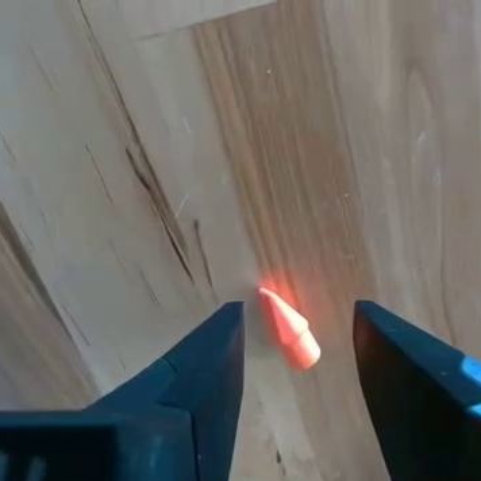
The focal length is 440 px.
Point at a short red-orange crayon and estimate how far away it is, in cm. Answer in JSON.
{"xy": [288, 328], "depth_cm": 13.0}
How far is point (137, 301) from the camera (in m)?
0.121
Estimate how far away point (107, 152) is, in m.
0.106
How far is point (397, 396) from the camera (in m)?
0.080
